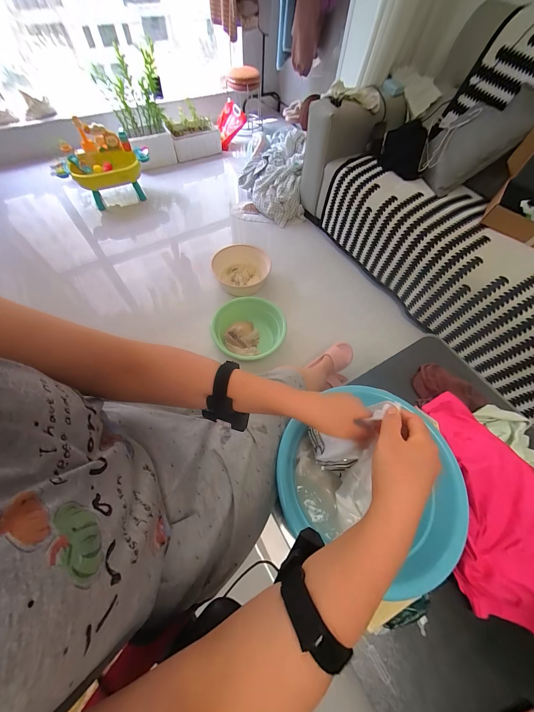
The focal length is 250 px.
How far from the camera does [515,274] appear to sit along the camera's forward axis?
3.108 feet

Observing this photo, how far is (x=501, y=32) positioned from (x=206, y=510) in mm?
2061

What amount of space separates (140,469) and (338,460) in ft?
1.070

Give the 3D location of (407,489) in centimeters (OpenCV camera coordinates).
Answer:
(12.7, 12.1, 22.3)

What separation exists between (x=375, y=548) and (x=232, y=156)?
2.641 m

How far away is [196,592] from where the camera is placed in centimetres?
35.6

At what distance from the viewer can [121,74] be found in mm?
1726

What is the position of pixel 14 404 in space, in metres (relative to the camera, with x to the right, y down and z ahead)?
(-0.186, 0.036, 0.181)

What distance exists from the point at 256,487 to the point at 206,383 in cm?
23.1

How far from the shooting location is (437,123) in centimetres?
124.1

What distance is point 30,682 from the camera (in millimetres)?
129

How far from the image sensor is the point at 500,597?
462 millimetres

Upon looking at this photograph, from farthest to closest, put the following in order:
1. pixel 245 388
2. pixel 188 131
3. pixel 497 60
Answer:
pixel 188 131 → pixel 497 60 → pixel 245 388

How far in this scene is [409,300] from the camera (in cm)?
128.2

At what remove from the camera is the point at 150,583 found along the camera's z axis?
248 mm

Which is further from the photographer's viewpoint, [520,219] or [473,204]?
[473,204]

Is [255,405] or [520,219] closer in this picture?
[255,405]

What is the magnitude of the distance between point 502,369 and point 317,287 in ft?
3.756

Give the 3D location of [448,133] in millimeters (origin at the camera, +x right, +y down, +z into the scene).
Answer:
(857, -1049, 1163)

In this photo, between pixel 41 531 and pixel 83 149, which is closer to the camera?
pixel 41 531

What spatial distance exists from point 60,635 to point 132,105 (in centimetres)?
281.5

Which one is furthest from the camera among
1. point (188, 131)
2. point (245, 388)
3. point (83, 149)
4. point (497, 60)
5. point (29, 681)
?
point (188, 131)

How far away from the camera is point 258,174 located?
1.695m
